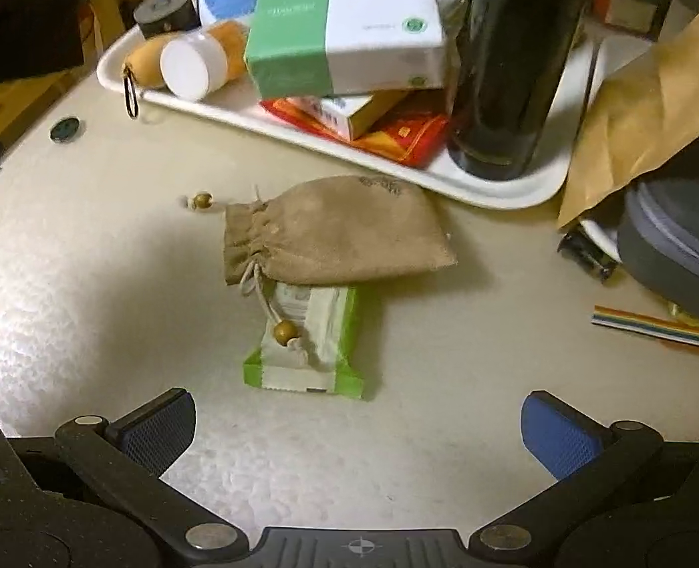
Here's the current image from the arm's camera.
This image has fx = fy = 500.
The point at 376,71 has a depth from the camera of 31 cm.
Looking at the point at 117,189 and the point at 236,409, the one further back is the point at 117,189.
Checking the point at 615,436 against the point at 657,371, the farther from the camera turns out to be the point at 657,371.
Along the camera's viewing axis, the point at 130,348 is 29 cm out.
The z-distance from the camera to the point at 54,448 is 8 cm.
